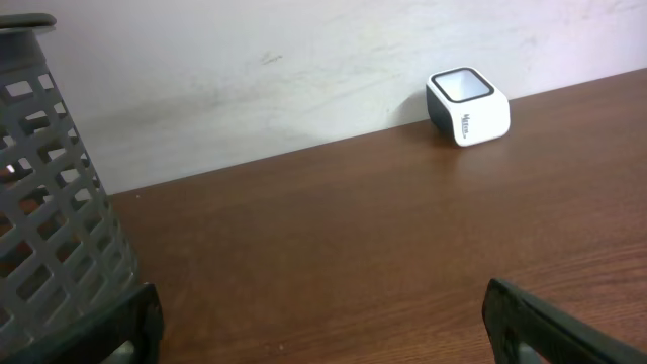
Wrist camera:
How far must I push the gripper forward so the fingertips line up with the grey basket located at (68, 261)? Round it.
=> Approx. 14cm.
Looking at the image, is the grey basket located at (68, 261) situated on the gripper's left or right?
=> left
